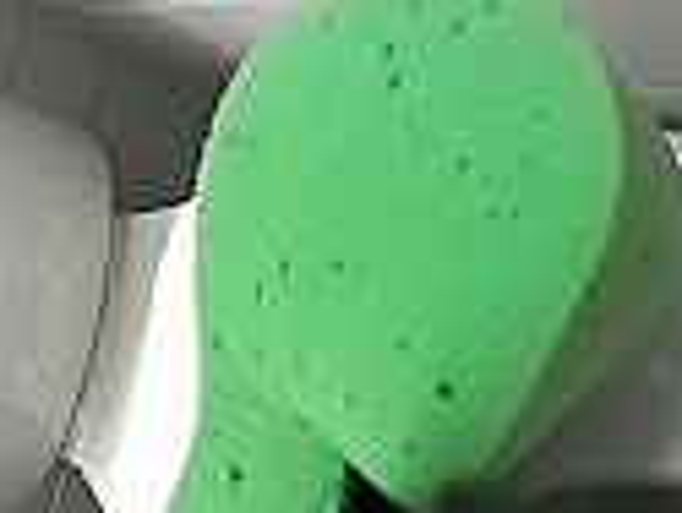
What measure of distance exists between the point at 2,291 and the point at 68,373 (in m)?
0.078

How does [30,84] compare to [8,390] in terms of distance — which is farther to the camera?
[30,84]

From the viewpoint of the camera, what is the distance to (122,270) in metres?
0.351

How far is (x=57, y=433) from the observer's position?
0.350 metres

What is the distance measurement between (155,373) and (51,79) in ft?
1.132

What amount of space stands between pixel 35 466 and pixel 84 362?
0.319ft

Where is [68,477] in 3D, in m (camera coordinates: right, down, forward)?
(-0.371, 0.301, 0.618)

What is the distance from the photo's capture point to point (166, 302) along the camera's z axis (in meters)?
0.258

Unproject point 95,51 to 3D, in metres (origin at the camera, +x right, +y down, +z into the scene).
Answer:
(-0.244, -0.203, 0.457)

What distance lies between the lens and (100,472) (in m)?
0.341

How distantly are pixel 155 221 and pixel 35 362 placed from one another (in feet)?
0.427

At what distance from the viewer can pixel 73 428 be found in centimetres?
35.8

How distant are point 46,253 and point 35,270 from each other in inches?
0.52

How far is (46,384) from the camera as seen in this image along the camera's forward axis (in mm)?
329

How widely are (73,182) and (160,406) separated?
0.193m

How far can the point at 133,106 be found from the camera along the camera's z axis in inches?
19.49

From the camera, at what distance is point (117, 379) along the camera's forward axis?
34.2cm

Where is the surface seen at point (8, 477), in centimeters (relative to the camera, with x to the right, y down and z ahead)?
(-25.5, 17.0, 34.5)

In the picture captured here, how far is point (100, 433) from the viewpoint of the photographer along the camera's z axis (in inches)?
13.60

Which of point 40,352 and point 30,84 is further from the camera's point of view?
point 30,84
